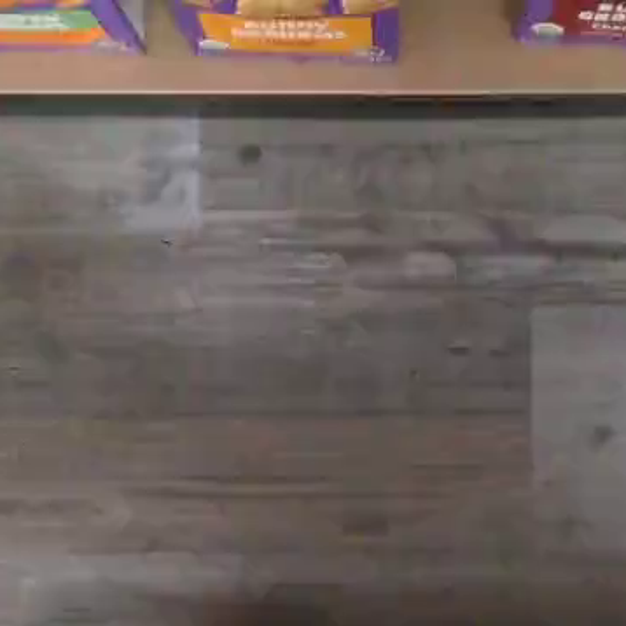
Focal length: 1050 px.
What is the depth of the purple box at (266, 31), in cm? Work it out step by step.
Actual size ≈ 13.6 cm
Edges: (184, 31), (399, 31)
Apparent size = 399 - 184 = 215 px
Depth = focal length · actual size / apparent size = 1050 · 13.6 / 215 = 66.4 cm
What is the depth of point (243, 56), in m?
0.71
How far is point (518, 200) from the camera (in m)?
0.79
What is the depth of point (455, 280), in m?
0.79
